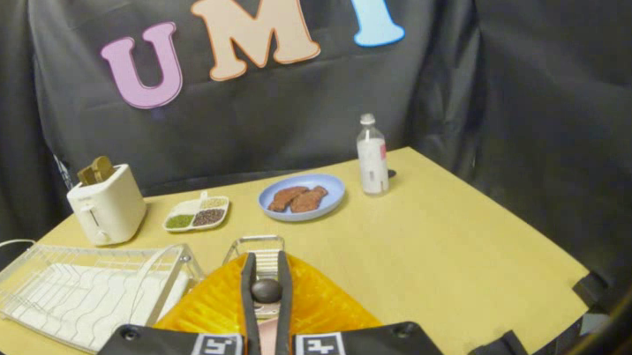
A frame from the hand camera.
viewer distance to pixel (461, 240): 442 millimetres
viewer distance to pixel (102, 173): 564 millimetres
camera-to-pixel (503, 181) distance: 870 millimetres
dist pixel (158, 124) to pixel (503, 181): 1224 millimetres
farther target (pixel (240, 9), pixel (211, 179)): pixel (211, 179)
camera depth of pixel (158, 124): 857 millimetres
